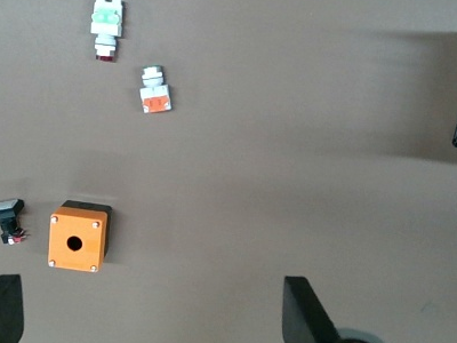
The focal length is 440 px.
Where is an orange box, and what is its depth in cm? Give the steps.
Pixel: (79, 223)
Endpoints: (74, 269), (82, 202)
Span in pixels = sqrt((82 - 74)^2 + (269 - 202)^2) = 67 px
Real span ≈ 9.4 cm
Distance from the camera = focal length * real span / span in pixels = 440 * 9.4 / 67 = 61.7 cm
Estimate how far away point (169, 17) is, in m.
0.610
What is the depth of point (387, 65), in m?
0.604
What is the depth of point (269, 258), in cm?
65.8
